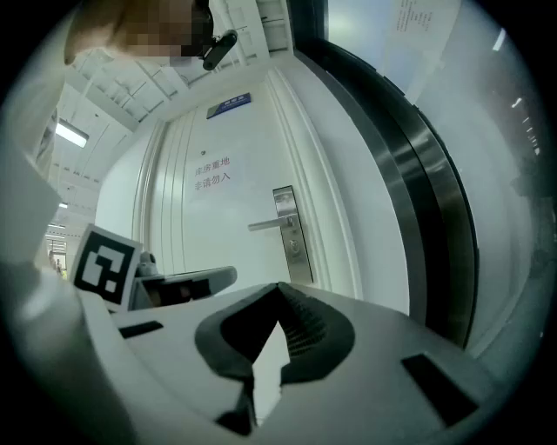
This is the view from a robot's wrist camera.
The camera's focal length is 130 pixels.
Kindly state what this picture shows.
The picture shows a gripper in front of a white door with a metal handle, seen through a wide-angle lens.

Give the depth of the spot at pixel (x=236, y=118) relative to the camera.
Approximately 56.7 cm

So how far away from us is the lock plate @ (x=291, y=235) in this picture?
Approximately 41.2 cm

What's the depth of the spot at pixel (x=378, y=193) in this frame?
Approximately 36.7 cm

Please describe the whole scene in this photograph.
The fisheye view shows a white door with red lettering, a small dark sign near its top and a metal lever handle on a tall plate. Dark gripper fingers appear in the foreground, and a black-and-white square marker is mounted at the left. A glossy panel with a dark frame stands to the right, and a white ceiling with lights is visible at the upper left.

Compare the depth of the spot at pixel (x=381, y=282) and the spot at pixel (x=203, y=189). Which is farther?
The spot at pixel (x=203, y=189)

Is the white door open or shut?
It appears shut.

